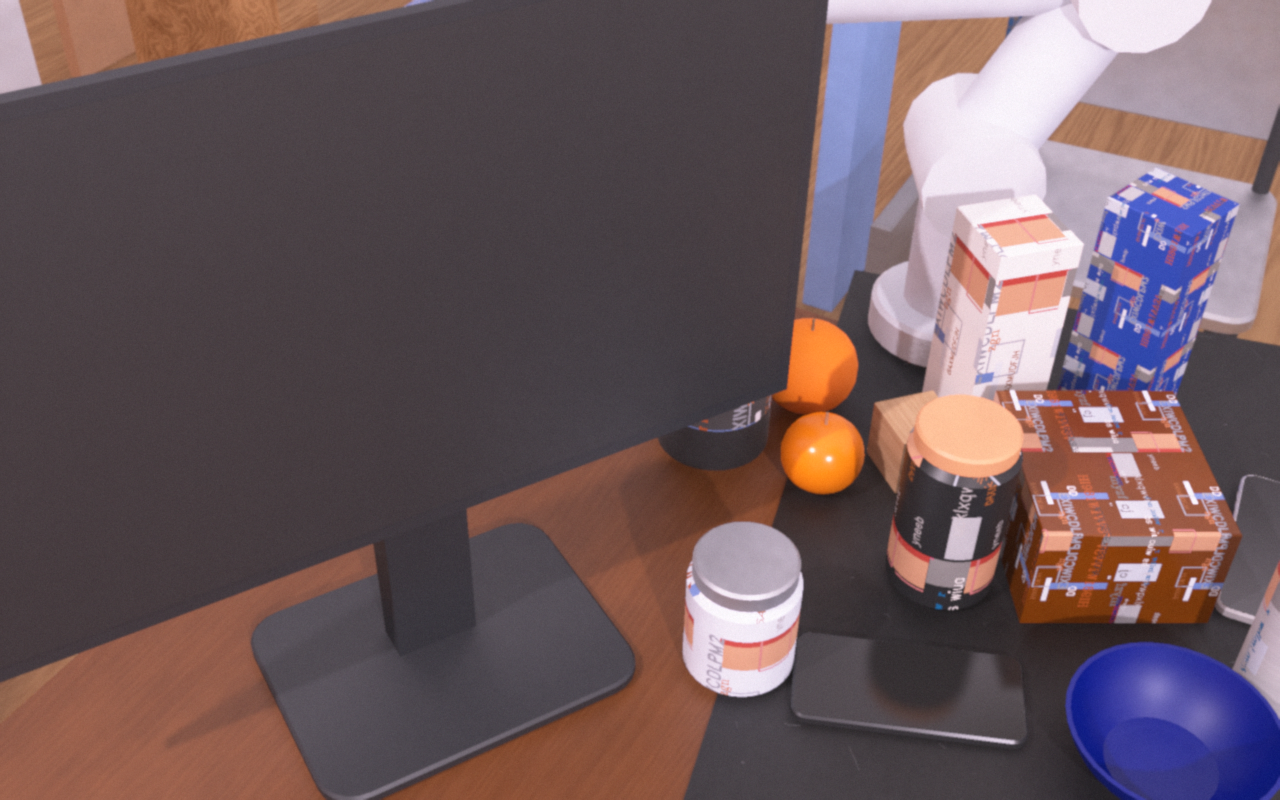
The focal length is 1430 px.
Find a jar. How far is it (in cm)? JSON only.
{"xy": [742, 609], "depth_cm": 87.7}
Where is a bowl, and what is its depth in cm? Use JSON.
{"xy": [1173, 726], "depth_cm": 91.4}
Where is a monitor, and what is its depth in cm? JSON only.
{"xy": [385, 338], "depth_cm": 77.2}
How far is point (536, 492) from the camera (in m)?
1.080
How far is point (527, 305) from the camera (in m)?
0.811
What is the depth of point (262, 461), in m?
0.776
